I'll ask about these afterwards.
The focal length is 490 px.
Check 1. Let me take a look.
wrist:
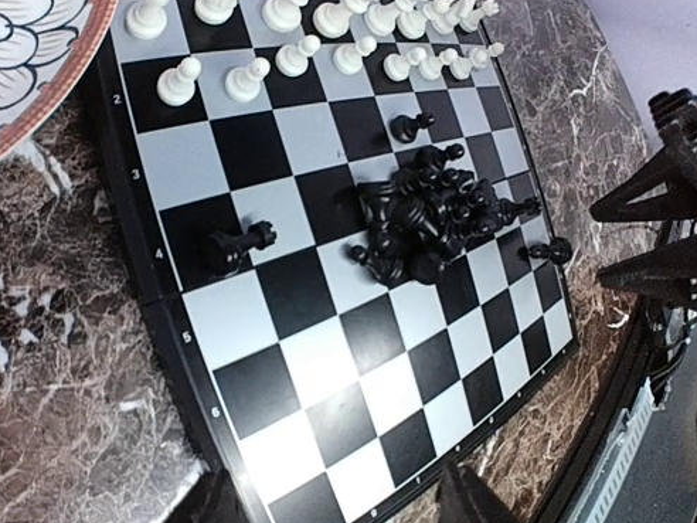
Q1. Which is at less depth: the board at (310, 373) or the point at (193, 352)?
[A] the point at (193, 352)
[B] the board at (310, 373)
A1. A

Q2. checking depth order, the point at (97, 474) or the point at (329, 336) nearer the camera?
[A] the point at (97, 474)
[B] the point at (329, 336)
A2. A

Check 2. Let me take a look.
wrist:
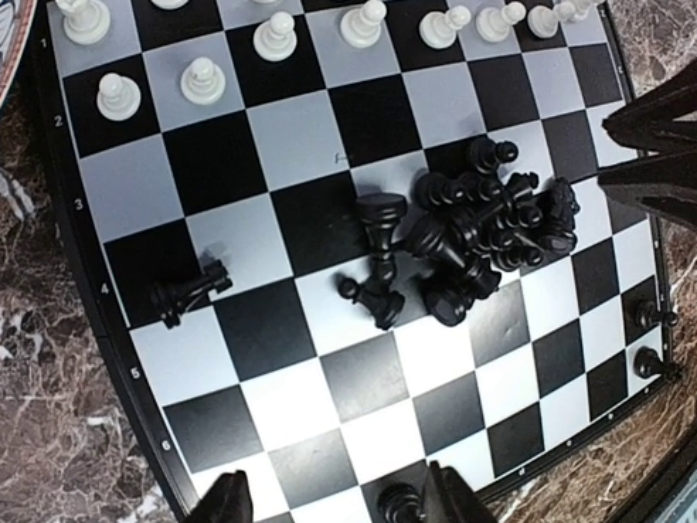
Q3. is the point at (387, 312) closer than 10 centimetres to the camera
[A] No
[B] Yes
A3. A

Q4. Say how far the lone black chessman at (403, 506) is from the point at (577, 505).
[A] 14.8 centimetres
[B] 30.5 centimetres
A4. A

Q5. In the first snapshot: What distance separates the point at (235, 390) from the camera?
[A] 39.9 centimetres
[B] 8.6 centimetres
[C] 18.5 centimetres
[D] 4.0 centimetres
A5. C

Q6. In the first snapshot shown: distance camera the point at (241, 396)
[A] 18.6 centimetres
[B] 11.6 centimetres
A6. A

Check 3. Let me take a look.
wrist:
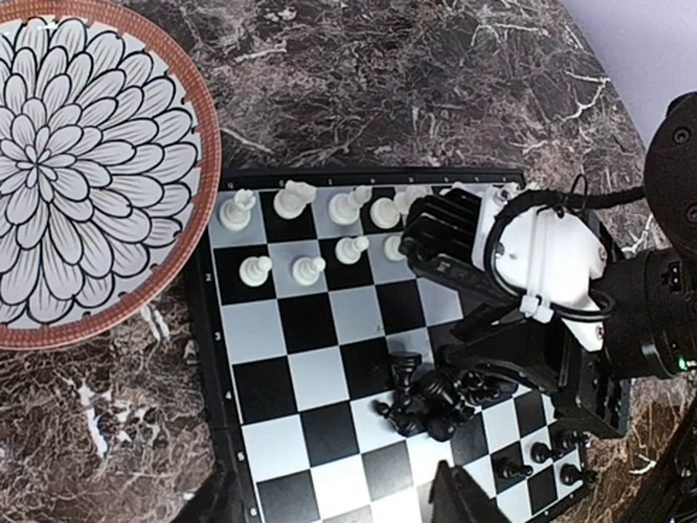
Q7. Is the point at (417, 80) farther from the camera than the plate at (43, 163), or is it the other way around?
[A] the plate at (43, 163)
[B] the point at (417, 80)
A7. B

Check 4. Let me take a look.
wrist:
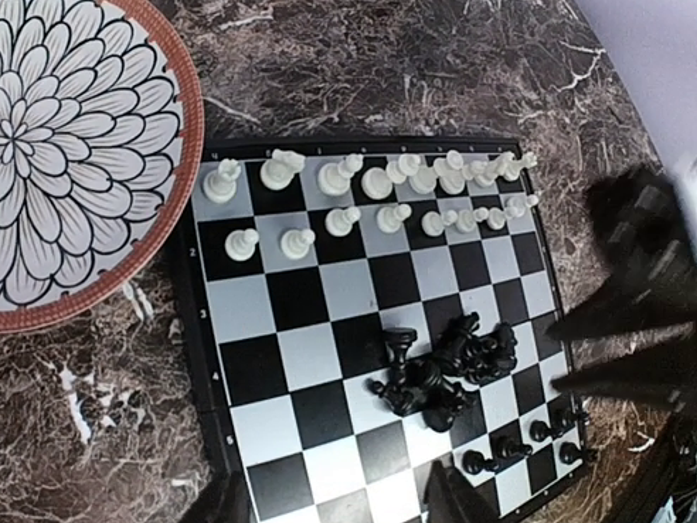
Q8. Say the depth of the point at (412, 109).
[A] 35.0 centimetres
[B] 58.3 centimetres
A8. A

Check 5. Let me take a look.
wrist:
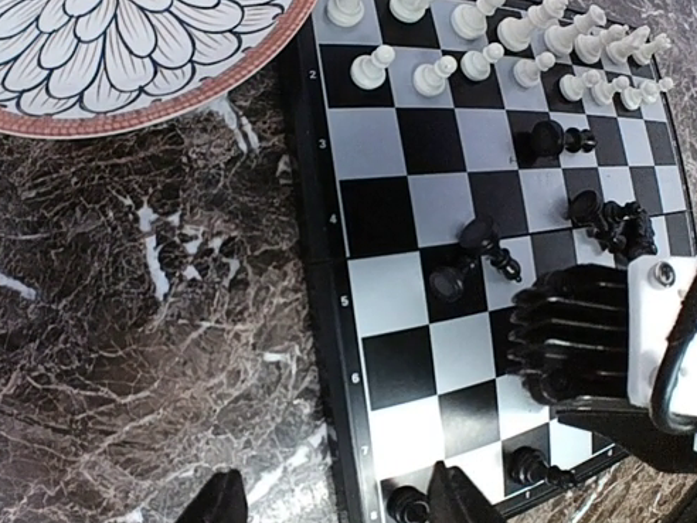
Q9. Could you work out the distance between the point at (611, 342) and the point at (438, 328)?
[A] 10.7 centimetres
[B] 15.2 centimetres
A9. A

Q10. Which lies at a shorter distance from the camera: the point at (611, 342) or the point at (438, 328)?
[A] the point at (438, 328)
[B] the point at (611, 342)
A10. B

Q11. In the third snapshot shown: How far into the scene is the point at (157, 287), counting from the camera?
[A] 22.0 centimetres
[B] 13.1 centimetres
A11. A

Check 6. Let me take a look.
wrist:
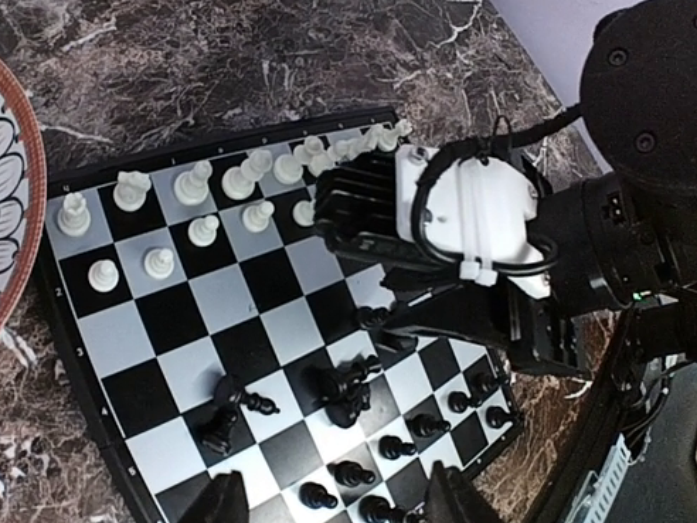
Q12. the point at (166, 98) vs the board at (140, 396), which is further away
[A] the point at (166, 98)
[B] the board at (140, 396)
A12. A

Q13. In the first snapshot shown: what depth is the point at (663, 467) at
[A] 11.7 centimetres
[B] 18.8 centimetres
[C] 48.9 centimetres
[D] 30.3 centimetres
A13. C

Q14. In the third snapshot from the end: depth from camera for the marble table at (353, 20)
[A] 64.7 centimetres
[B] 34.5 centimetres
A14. B

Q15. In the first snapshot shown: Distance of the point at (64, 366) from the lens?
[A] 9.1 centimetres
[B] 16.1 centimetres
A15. B

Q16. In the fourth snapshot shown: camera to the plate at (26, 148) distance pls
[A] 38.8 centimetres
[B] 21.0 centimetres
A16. B

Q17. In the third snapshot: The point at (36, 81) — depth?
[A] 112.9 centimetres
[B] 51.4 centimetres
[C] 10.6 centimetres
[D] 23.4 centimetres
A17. D

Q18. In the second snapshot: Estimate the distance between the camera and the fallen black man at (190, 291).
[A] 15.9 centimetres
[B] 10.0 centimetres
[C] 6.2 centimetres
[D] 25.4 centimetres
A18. A

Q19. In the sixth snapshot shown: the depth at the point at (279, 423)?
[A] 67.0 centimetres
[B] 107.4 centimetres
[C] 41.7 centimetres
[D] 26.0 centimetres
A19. D

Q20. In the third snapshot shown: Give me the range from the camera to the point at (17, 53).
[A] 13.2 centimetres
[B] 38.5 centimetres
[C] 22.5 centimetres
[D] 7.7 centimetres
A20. C

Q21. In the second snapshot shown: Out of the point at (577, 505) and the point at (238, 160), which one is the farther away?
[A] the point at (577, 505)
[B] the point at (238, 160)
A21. A

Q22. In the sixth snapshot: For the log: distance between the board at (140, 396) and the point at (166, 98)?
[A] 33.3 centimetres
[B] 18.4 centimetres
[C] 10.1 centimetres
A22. B

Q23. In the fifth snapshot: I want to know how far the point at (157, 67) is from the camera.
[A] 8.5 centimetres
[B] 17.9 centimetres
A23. B

